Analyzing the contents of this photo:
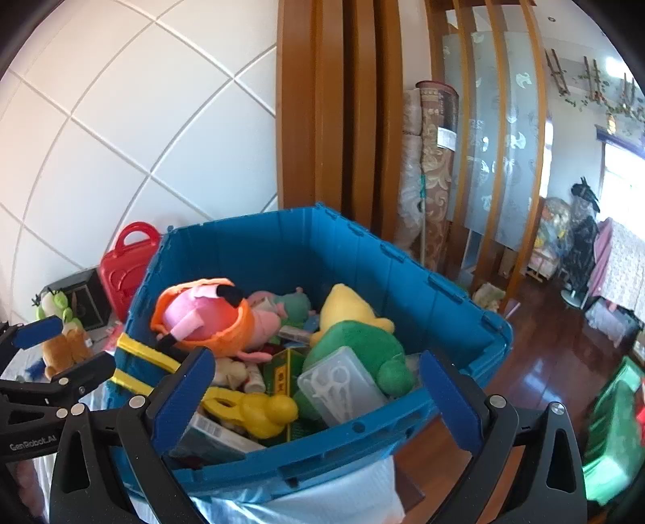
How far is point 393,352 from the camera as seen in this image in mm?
250

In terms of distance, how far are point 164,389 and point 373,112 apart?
3.015 ft

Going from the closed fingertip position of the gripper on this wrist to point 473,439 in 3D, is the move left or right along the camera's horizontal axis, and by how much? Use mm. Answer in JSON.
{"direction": "right", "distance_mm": 49}

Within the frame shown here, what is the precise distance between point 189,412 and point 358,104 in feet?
2.915

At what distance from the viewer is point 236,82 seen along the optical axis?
59.8 cm

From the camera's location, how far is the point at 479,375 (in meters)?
0.186

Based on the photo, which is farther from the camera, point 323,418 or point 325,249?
point 325,249

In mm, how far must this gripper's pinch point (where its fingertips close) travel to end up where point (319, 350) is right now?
148

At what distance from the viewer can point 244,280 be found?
2.101 ft

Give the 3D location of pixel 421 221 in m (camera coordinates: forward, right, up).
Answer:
(0.959, 0.435, 0.226)

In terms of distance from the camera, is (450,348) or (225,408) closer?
(225,408)

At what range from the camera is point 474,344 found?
0.785 feet

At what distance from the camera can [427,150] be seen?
91.8cm

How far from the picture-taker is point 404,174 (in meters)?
0.921

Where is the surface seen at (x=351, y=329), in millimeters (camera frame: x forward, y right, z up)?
(276, 39, -61)

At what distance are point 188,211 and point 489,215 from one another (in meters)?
1.283

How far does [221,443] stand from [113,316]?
791 millimetres

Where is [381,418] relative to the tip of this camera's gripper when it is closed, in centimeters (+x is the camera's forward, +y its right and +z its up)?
(2.1, 4.4, -6.4)

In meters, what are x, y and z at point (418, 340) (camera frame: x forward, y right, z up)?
(0.332, 0.146, -0.095)

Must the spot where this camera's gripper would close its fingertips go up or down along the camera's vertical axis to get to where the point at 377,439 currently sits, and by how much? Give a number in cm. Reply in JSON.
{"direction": "down", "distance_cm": 8.9}

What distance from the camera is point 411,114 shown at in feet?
2.723

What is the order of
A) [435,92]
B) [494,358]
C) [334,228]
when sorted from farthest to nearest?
[435,92]
[334,228]
[494,358]

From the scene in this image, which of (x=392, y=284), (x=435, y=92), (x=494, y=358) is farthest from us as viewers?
(x=435, y=92)

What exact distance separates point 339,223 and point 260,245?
218 millimetres

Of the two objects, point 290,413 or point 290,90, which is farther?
point 290,90

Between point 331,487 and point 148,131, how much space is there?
991 millimetres

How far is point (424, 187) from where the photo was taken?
3.215 feet
